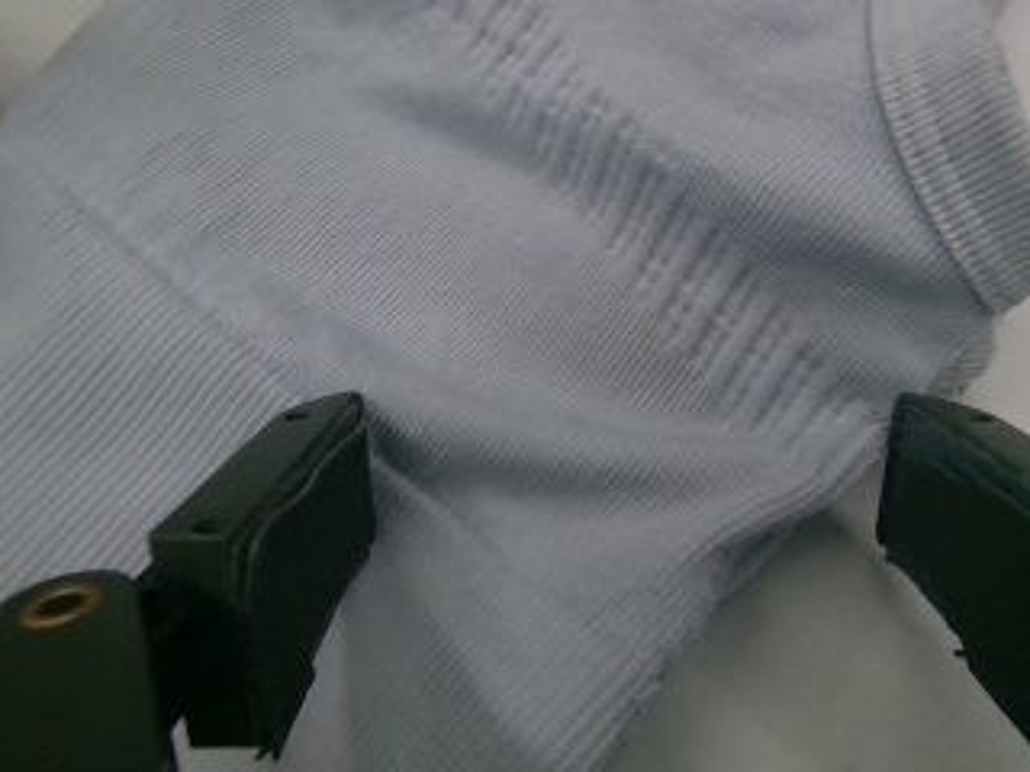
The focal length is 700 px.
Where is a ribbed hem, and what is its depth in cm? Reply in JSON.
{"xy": [1009, 220], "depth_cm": 9.4}
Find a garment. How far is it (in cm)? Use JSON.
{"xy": [635, 229], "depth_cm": 9.3}
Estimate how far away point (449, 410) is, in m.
0.092
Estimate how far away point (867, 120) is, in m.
0.097
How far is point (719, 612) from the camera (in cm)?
10.4
